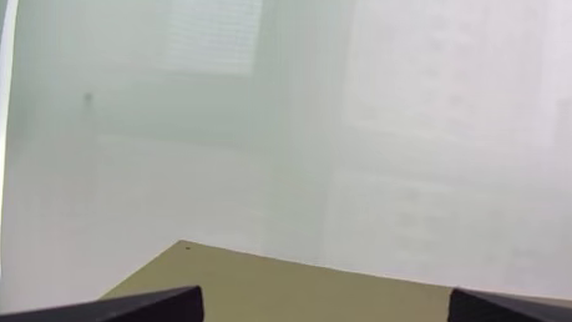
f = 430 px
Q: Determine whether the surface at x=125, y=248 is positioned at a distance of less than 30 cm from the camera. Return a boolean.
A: false
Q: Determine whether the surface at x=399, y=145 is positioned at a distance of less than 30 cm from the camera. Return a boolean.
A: false
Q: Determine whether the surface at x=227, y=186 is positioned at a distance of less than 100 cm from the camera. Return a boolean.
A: true
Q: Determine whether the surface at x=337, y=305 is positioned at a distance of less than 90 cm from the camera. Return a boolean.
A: true
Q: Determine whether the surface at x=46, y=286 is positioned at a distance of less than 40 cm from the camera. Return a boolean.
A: false
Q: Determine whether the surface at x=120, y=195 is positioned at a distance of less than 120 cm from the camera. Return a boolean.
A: true
